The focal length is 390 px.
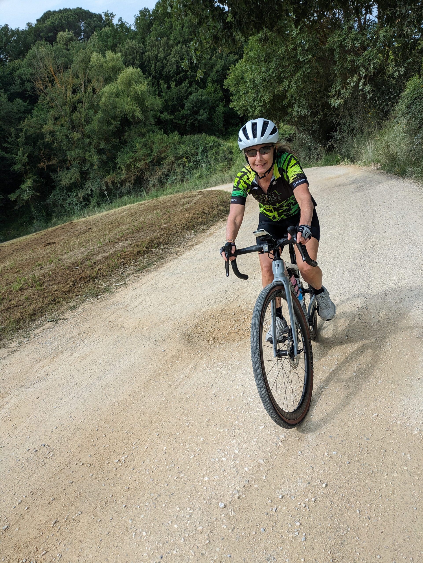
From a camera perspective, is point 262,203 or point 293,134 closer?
point 262,203

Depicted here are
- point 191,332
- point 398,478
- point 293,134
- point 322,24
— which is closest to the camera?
point 398,478

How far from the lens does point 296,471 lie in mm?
2631

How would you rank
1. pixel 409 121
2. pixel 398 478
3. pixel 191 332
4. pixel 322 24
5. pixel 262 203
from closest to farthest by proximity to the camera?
pixel 398 478 < pixel 262 203 < pixel 191 332 < pixel 409 121 < pixel 322 24

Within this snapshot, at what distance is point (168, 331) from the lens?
201 inches

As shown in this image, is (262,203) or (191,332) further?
(191,332)

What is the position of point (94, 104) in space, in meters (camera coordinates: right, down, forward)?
(-11.97, -18.10, 40.19)

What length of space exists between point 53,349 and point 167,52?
5643 centimetres

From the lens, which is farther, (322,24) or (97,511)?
(322,24)

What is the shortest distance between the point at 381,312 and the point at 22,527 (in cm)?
390

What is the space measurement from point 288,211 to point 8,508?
3.33 meters

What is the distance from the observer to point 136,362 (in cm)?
450

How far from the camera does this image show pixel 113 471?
2.98 meters

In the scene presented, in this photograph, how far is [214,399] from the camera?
11.7 feet

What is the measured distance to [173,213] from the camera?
12.9 meters

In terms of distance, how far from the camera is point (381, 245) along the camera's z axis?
6.64 m

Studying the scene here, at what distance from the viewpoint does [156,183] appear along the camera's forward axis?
3781 cm

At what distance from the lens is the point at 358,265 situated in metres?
5.97

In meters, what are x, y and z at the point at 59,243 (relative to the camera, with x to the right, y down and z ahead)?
(-4.90, -1.22, 12.62)

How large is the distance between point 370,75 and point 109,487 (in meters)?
21.2

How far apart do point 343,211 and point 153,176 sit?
31430mm

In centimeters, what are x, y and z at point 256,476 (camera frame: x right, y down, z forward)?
(30, 132, 266)

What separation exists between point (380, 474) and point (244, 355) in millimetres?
1903
